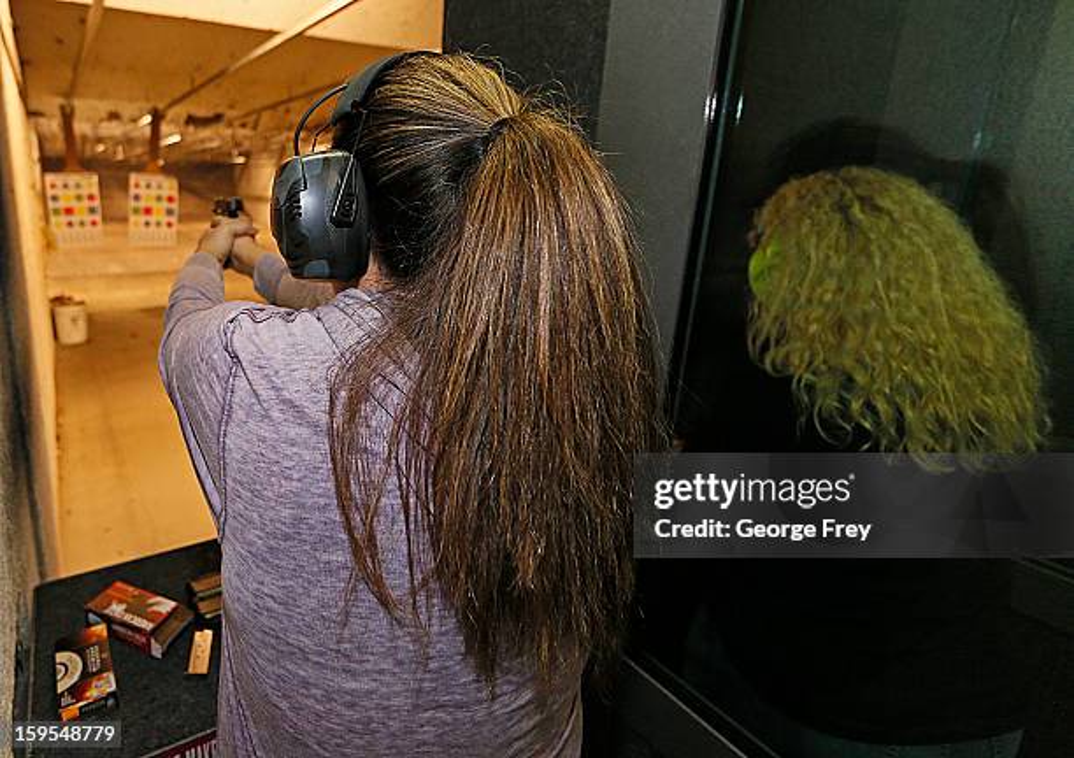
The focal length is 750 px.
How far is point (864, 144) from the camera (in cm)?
88.8
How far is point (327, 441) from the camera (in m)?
0.634
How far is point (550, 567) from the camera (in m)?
0.675
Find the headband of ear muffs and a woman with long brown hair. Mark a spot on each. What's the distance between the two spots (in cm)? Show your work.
Headband of ear muffs: at (327, 193), depth ≈ 70.3 cm
Woman with long brown hair: at (425, 439), depth ≈ 62.7 cm
Difference across the image ≈ 24.7 cm
Depth difference = 70.3 − 62.7 = 7.6 cm
Straight-line distance = √(difference across the image² + depth difference²) = √(24.7² + 7.6²) = 25.8 cm
